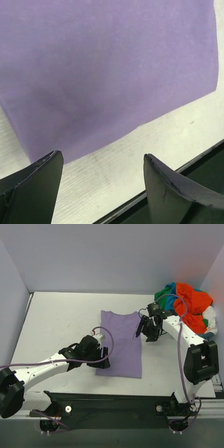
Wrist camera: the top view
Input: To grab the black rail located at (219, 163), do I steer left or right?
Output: I'd say right.
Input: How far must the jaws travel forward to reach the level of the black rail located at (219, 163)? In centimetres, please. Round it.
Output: 10 cm forward.
